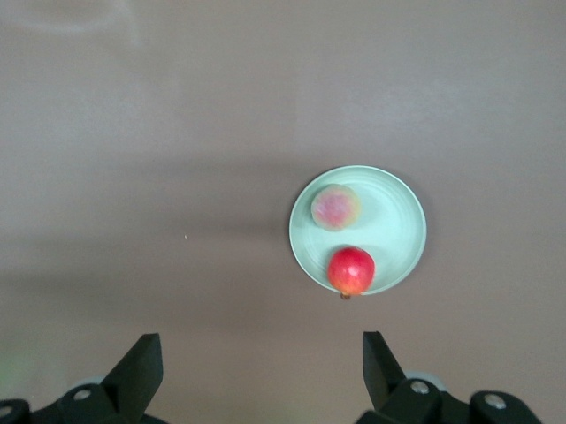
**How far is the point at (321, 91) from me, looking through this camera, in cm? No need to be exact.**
approx. 56 cm

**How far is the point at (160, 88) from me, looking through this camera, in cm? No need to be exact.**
approx. 60 cm

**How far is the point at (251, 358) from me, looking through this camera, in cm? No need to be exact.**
approx. 68 cm

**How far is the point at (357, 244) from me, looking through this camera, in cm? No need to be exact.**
approx. 59 cm

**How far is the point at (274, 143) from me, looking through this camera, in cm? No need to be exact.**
approx. 59 cm

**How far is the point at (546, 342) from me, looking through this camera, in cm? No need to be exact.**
approx. 58 cm

